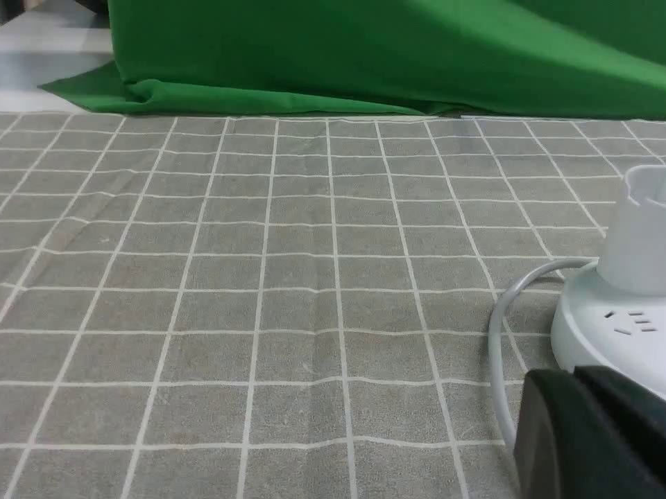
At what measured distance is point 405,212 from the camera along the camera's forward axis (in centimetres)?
46.9

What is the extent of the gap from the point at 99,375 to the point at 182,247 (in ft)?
0.401

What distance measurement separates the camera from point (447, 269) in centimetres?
40.7

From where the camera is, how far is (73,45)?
2.697 ft

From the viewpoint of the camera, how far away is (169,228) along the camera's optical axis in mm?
453

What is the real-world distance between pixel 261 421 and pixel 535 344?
0.155 meters

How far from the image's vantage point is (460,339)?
0.350 m

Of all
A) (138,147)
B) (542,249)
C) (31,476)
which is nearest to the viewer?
(31,476)

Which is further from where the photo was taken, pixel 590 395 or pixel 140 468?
pixel 140 468

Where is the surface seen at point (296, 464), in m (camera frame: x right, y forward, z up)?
(-0.016, 0.282, -0.097)

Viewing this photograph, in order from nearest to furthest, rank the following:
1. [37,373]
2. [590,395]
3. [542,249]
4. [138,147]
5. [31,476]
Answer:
[590,395]
[31,476]
[37,373]
[542,249]
[138,147]

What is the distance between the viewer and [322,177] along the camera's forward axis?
1.697 feet

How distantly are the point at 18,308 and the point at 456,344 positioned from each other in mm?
260

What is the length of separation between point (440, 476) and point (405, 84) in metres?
0.429

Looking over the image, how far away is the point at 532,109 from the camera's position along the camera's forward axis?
2.024 feet

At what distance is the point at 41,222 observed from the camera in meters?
0.461

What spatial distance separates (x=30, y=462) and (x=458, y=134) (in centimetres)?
44.6

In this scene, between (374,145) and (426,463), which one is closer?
(426,463)

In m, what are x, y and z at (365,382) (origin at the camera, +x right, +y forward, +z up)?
(0.017, 0.323, -0.069)

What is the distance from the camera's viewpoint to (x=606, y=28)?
587 mm

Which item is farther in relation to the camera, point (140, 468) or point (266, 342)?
point (266, 342)

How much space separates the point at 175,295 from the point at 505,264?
21.3 cm

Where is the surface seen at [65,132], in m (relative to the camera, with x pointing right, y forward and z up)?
(-0.253, 0.596, 0.110)
